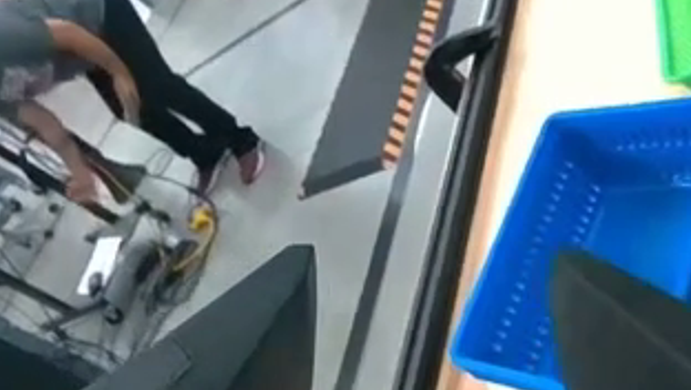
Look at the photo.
I need to know which of the spot at pixel (89, 213) and the blue basket at pixel (630, 222) is farther from the camera. Answer: The spot at pixel (89, 213).
Which is nearest the camera out of the spot at pixel (384, 253) and the spot at pixel (21, 382)? Answer: The spot at pixel (384, 253).
Is the spot at pixel (238, 337) or the spot at pixel (494, 169) the nearer one? Answer: The spot at pixel (238, 337).
Camera distance of the spot at pixel (9, 151)? (in feet) Answer: 11.0 feet.
